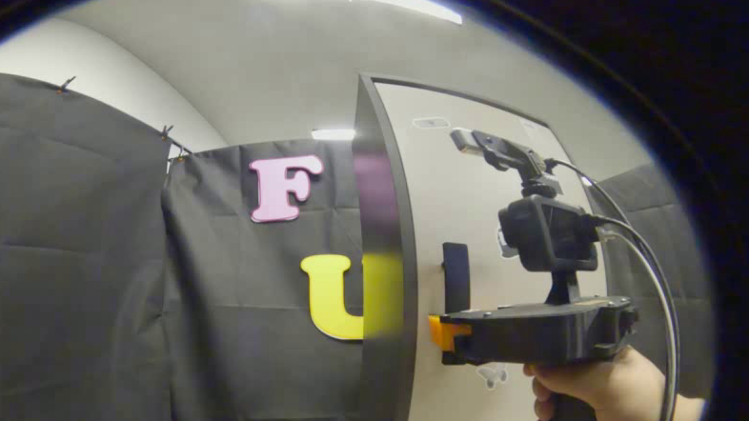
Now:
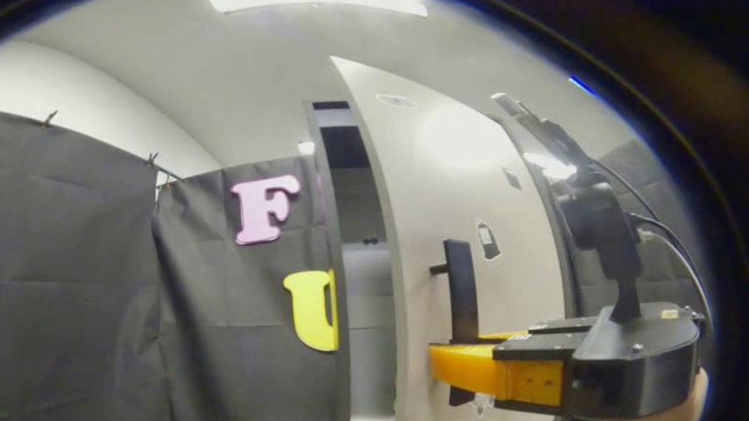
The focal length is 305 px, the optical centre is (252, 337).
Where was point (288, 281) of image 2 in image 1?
[305, 263]
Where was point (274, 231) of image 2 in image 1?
[293, 211]
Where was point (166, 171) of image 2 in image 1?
[178, 145]
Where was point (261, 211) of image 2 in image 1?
[280, 190]
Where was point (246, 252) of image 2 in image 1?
[261, 231]
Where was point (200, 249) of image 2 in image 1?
[212, 224]
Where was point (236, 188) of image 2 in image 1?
[255, 164]
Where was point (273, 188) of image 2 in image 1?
[295, 167]
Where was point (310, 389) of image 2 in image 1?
[323, 378]
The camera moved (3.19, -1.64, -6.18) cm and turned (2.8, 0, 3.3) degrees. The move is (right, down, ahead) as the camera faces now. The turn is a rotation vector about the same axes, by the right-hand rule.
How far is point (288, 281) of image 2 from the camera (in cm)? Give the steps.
Same point in image 1: (305, 263)
Lens distortion: too large to triangulate
Estimated depth: about 103.7 cm
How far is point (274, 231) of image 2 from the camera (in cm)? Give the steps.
Same point in image 1: (293, 211)
Lens distortion: too large to triangulate
Estimated depth: about 106.5 cm
